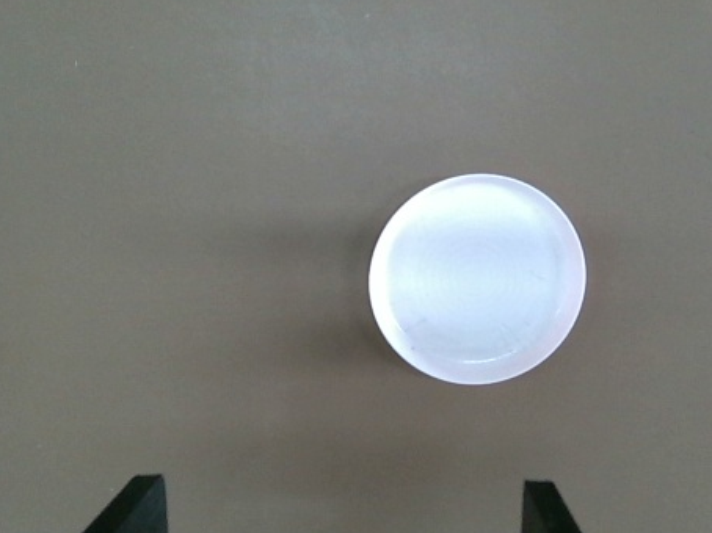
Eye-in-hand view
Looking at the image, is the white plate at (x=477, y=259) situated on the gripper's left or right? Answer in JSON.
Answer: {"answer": "right"}
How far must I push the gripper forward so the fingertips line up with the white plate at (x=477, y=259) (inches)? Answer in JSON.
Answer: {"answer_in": 14.5}
